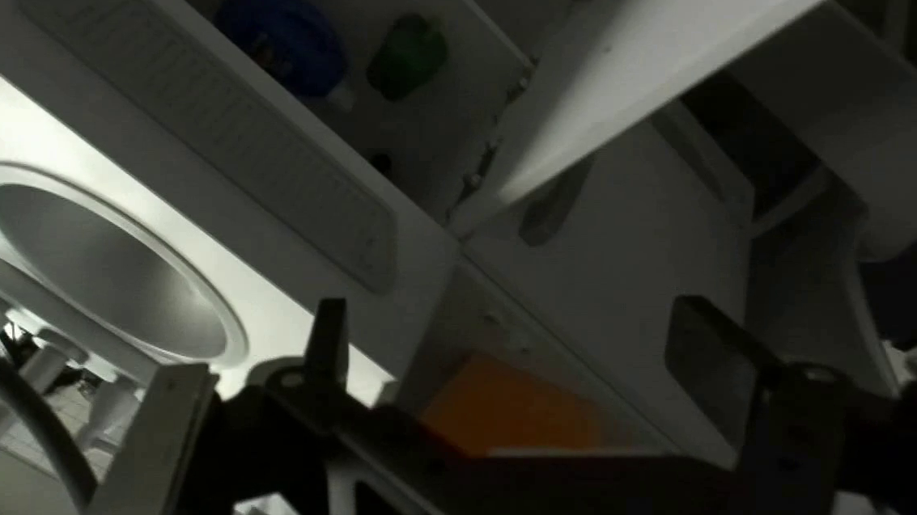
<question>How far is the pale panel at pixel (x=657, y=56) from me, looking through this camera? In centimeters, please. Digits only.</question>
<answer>24.0</answer>
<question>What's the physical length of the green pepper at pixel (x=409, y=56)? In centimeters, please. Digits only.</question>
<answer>6.6</answer>
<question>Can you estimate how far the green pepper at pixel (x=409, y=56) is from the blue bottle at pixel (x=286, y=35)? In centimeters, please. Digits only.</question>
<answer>9.6</answer>
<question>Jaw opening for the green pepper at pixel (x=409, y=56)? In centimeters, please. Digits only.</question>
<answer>4.6</answer>
